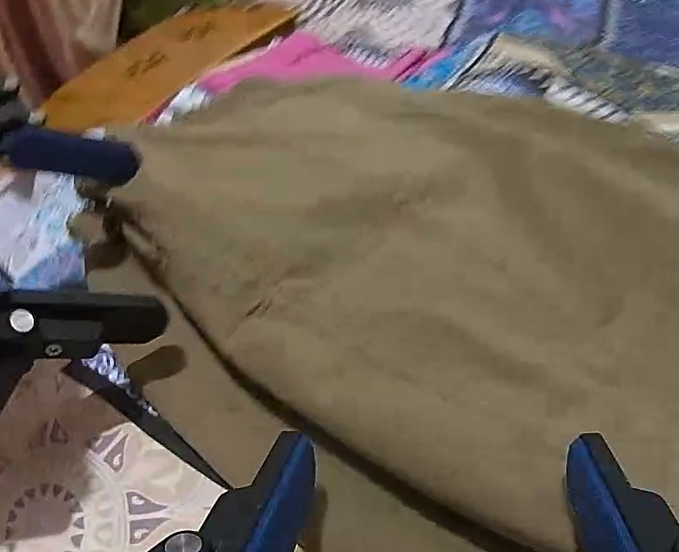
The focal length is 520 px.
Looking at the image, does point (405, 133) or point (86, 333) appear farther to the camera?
point (405, 133)

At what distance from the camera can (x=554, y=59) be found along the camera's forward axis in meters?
0.364

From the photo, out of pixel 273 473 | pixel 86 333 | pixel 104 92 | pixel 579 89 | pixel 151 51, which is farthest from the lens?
pixel 151 51

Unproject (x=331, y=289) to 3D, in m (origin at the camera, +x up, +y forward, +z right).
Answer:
(-0.004, 0.162, -0.003)

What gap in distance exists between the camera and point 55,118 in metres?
0.712

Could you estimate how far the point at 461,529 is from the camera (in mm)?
121

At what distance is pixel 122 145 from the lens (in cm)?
18.9

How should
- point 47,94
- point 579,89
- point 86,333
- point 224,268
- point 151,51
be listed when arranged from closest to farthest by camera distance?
point 86,333 → point 224,268 → point 579,89 → point 151,51 → point 47,94

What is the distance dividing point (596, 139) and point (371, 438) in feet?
0.701

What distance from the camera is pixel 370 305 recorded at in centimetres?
15.6

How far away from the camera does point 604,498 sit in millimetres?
77

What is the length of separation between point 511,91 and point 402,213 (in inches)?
8.07

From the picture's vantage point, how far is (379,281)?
0.163m

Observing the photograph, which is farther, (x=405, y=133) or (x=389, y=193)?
(x=405, y=133)

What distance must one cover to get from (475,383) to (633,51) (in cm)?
51.7

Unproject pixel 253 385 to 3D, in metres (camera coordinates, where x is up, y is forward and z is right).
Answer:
(-0.033, 0.154, -0.027)

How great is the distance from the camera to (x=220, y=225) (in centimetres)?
17.7

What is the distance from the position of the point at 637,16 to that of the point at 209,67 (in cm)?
59.5

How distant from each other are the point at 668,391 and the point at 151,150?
22.1 centimetres

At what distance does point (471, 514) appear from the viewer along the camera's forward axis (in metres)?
0.114

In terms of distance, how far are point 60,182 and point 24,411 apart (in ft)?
1.156

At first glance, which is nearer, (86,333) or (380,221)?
(86,333)

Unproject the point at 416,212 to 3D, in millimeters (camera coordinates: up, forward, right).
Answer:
(23, 183, 27)
